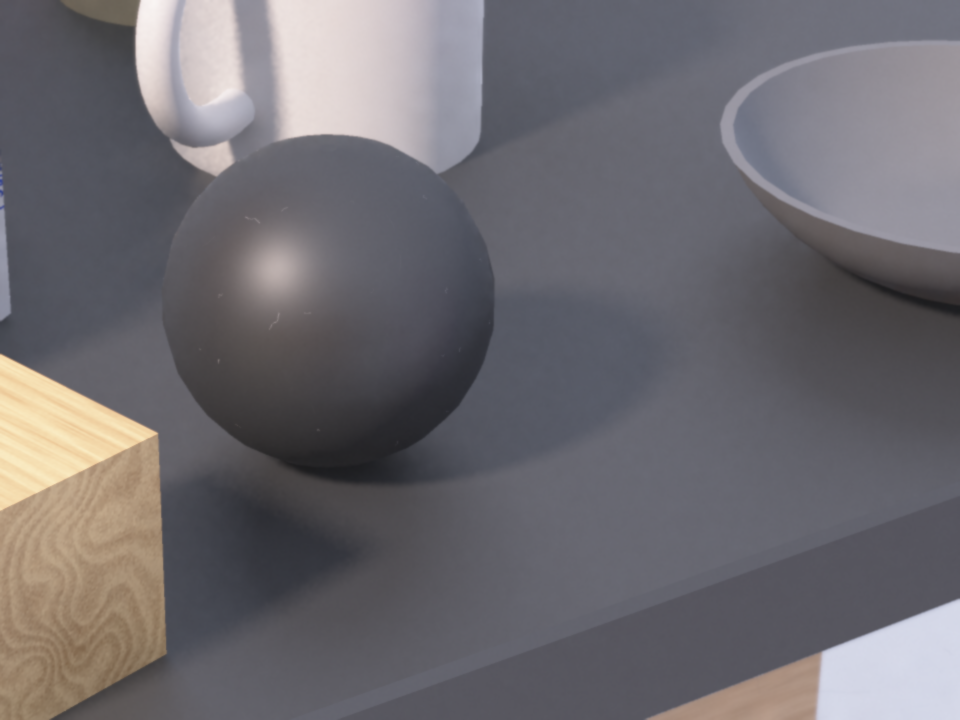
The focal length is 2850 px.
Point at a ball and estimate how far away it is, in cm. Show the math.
Pixel: (328, 300)
Endpoints: (328, 134), (328, 467)
Span in pixels = 467 − 134 = 333 px
Real span ≈ 6.6 cm
Distance from the camera = focal length × real span ÷ span in pixels = 2850 × 6.6 ÷ 333 = 56.5 cm
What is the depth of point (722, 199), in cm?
69.7
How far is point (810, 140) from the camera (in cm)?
69.4
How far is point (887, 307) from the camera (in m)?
0.65
